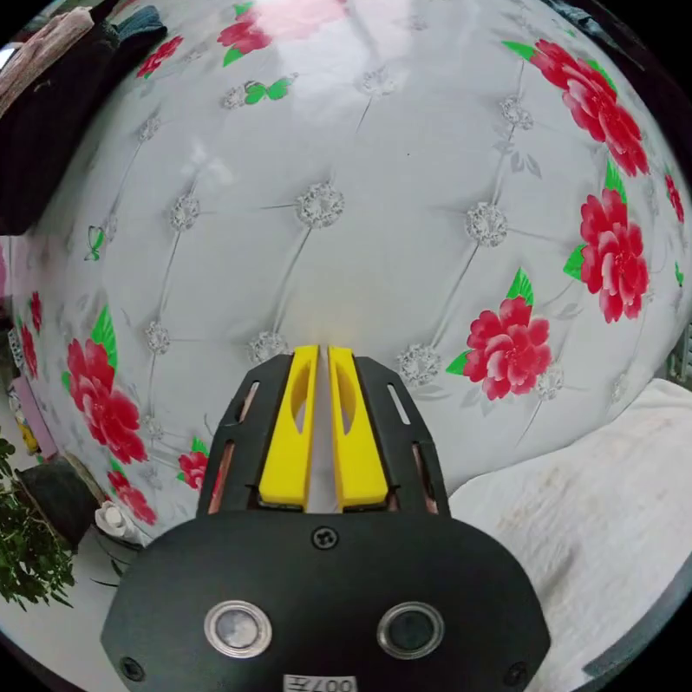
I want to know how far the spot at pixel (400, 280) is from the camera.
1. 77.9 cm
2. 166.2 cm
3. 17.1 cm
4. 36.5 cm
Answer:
3
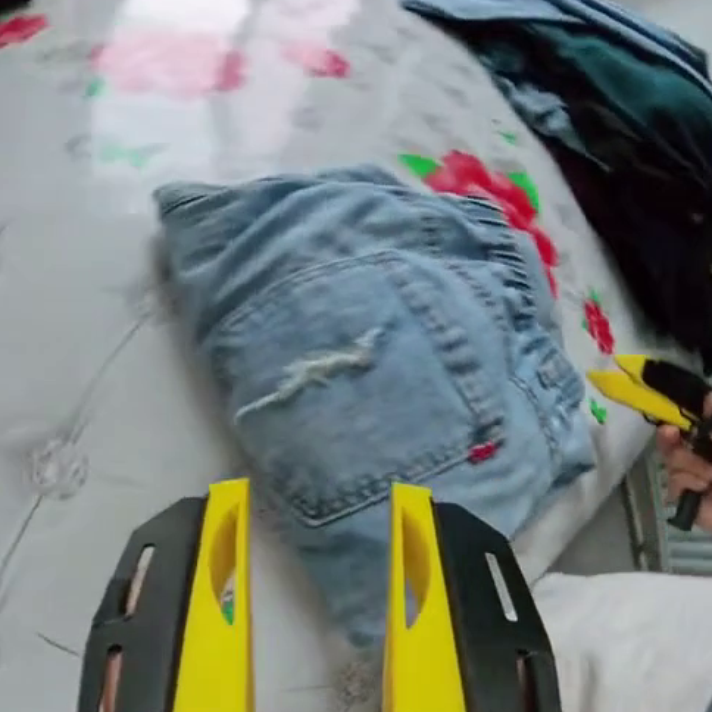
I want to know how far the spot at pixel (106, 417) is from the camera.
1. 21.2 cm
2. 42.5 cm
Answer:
1
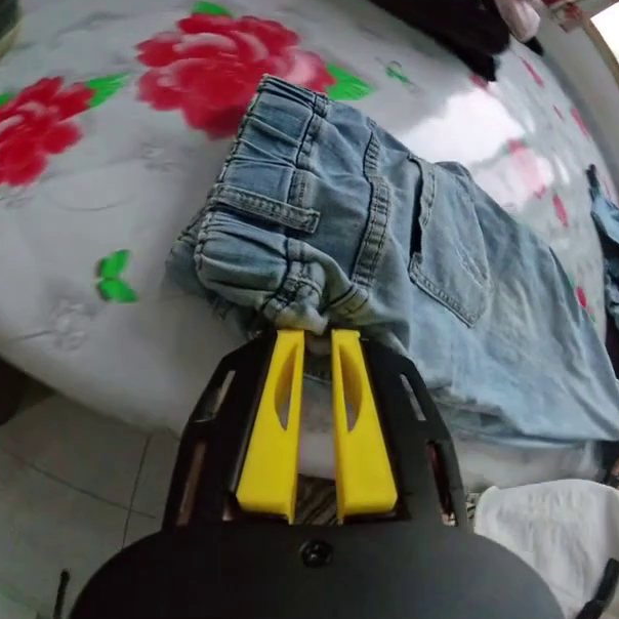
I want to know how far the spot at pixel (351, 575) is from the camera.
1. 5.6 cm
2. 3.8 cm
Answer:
2
